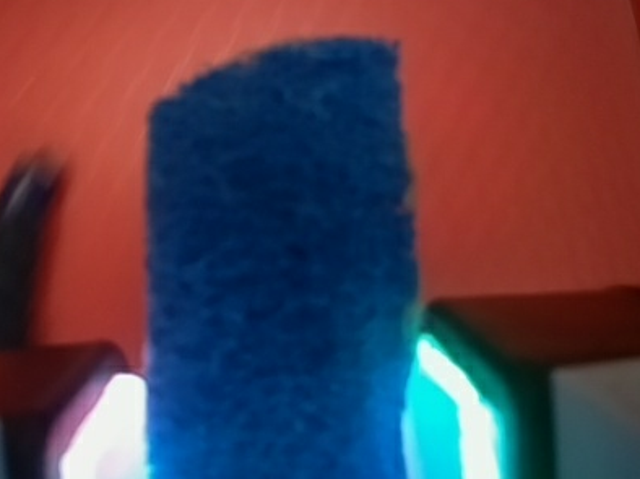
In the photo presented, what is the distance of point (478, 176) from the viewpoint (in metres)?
0.164

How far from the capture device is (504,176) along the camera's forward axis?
165 mm

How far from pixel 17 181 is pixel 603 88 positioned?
0.175 metres

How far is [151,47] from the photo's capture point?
5.61 inches

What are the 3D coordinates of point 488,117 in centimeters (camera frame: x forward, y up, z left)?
(16.1, 3.6, -5.1)

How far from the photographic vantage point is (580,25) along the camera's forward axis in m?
0.160

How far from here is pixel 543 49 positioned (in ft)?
0.523

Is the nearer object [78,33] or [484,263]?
[78,33]

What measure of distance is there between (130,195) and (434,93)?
0.093m

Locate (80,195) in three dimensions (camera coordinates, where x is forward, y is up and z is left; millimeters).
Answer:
(147, 12, 68)

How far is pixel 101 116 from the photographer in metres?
0.144

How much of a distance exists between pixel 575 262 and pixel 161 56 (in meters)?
0.141

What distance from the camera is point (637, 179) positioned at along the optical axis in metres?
0.171

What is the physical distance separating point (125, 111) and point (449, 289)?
0.110 meters

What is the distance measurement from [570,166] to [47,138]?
0.156 meters

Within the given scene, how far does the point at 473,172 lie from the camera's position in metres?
0.164

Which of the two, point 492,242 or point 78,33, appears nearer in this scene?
point 78,33

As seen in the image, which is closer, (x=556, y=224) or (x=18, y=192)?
(x=18, y=192)

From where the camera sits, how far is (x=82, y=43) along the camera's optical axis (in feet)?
0.457

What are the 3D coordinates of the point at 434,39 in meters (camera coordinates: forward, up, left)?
(0.154, 0.058, -0.034)
